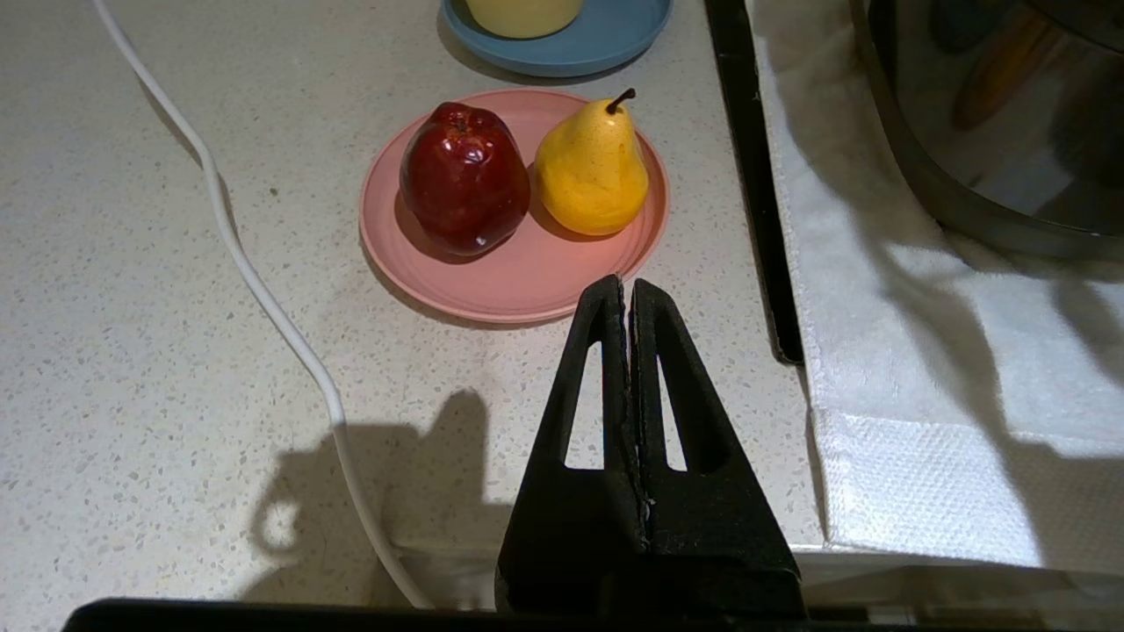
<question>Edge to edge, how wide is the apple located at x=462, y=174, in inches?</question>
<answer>2.7</answer>
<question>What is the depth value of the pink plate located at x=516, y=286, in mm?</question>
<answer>339</answer>
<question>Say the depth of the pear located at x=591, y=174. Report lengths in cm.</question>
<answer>32.1</answer>
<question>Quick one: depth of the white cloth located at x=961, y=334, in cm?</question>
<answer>32.3</answer>
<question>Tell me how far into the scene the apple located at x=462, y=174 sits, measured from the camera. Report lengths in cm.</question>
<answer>30.3</answer>
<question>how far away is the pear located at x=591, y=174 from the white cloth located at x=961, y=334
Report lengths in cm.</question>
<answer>23.1</answer>
